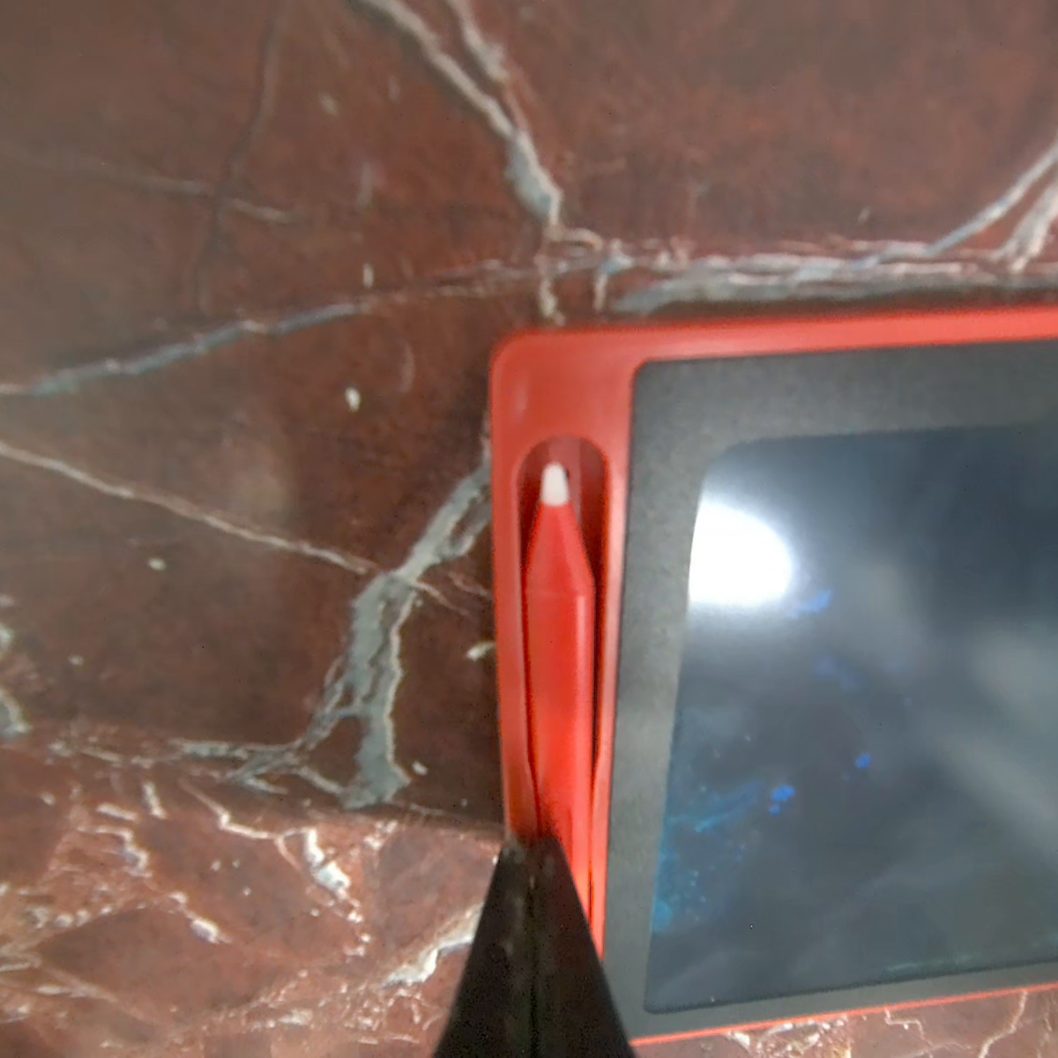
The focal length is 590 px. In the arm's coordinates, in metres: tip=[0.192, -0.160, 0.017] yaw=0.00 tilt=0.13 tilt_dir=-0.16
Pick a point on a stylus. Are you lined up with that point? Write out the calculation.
Stylus: at (557, 563)
Going straight down, the gripper lands at: (526, 835)
Gap right in the picture ≈ 0.003 m
Gap up in the picture ≈ 0.053 m
Picture right, in the arm's axes = (cos(yaw), sin(yaw)) = (cos(0.00), sin(0.00)) = (1.000, 0.000)
Picture up, in the arm's axes = (-sin(yaw), cos(yaw)) = (0.000, 1.000)
Move = gap right · picture right + gap up · picture up = 0.003 · (1.000, 0.000) + 0.053 · (0.000, 1.000) = (0.003, 0.053) m
New position = tip + move = (0.192, -0.160) + (0.003, 0.053) = (0.195, -0.107) m
Length of the move = √(0.003² + 0.053²) = 0.053 m
Lined up (within 0.02 m)? 0.053 ≥ 0.02, so no
